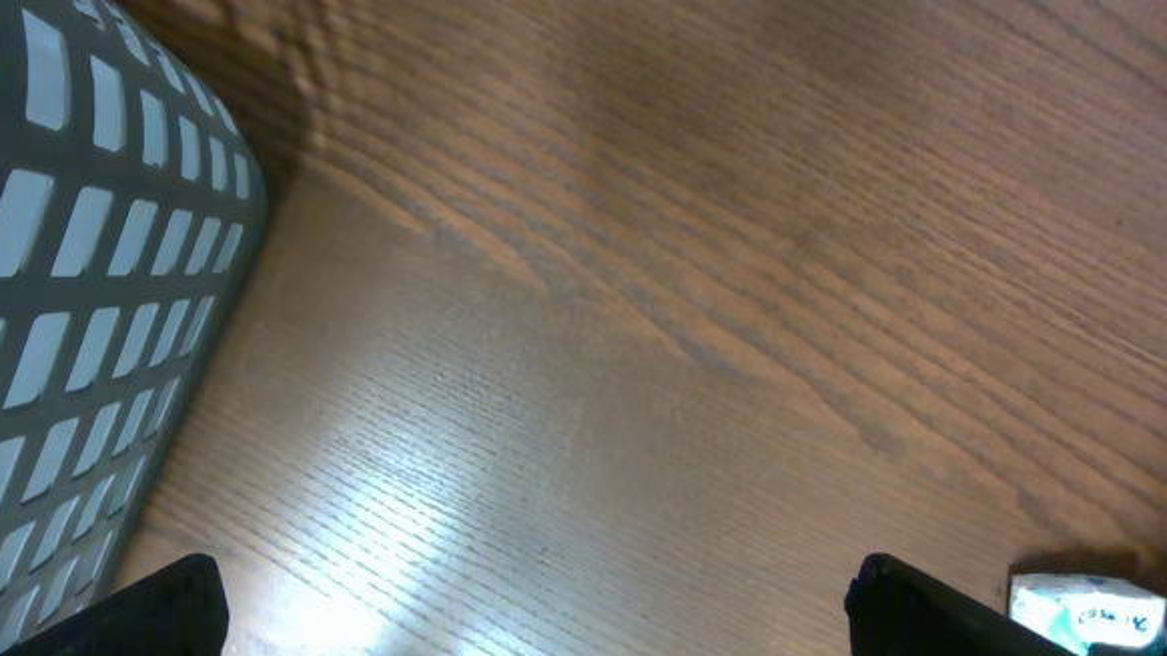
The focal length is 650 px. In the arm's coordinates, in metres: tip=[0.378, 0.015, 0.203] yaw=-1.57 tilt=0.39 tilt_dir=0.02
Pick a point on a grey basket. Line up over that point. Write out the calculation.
Grey basket: pixel (77, 193)
Spot straight below the gripper: (533, 402)
Offset right in the image ≈ -0.108 m
Offset up in the image ≈ 0.069 m
Image right, in the arm's axes = (cos(yaw), sin(yaw)) = (cos(-1.57), sin(-1.57)) = (0.001, -1.000)
Image up, in the arm's axes = (-sin(yaw), cos(yaw)) = (1.000, 0.001)
Move = offset right × image right + offset up × image up = -0.108 × (0.001, -1.000) + 0.069 × (1.000, 0.001) = (0.069, 0.108) m
Goal = tip + move = (0.378, 0.015) + (0.069, 0.108) = (0.447, 0.123) m
Length of the move = √(0.069² + 0.108²) = 0.128 m
Lined up already (within 0.02 m)? 0.128 ≥ 0.02, so no
